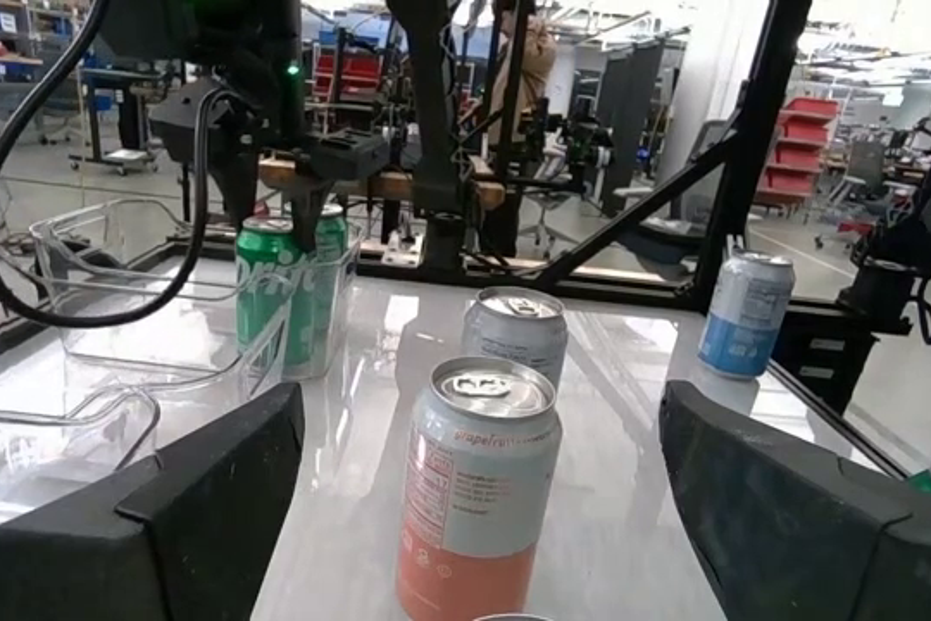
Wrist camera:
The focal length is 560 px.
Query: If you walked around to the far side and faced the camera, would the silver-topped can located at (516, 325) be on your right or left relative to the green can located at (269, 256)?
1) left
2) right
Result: 1) left
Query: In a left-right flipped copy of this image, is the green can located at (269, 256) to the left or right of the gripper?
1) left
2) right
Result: 2) right
